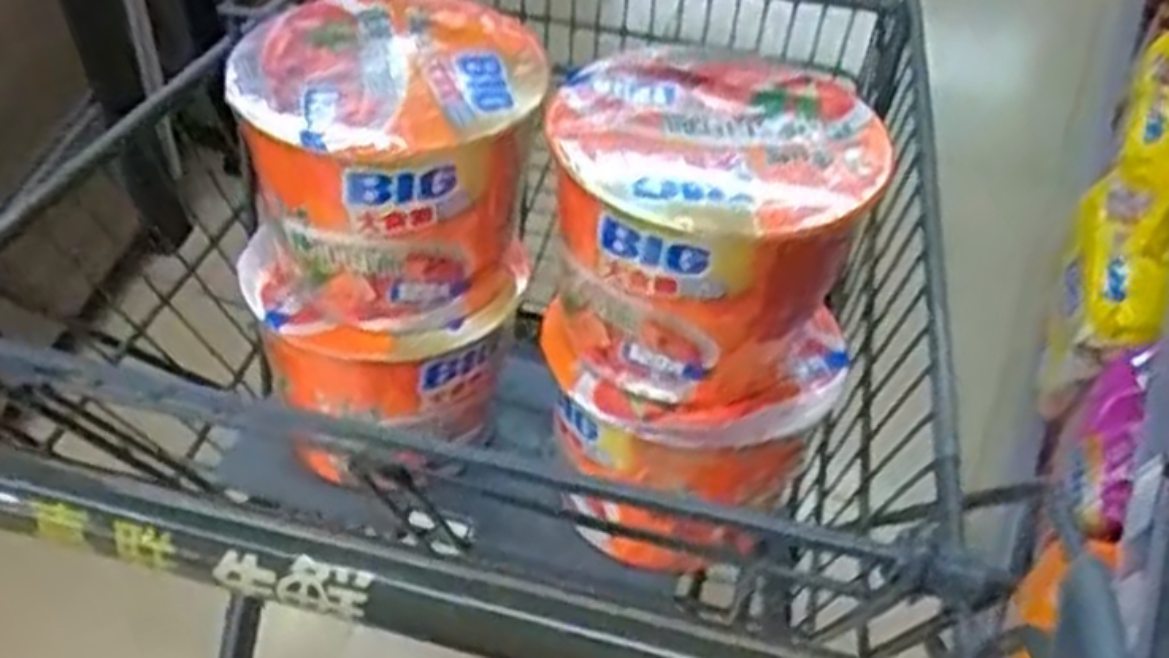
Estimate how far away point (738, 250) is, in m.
0.515
